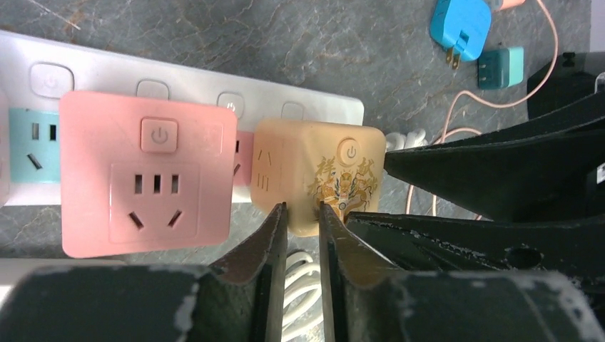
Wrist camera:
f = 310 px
State the position of the power strip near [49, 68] relative to the fingertips of the gripper as x, y, z values in inches, with the camera axes being x right, y down, z forward.
[-4.6, -2.6, -0.4]
Where does the beige cube plug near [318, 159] lie, in inches, relative to the point between the gripper's closed fingertips? Use camera axes x right, y down, z forward.
[0.3, -1.0, -0.1]
Determine where the blue adapter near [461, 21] lies with respect to the gripper's fingertips, reporting x, y, z in inches with camera axes x right, y down, z forward.
[5.8, -6.3, 5.5]
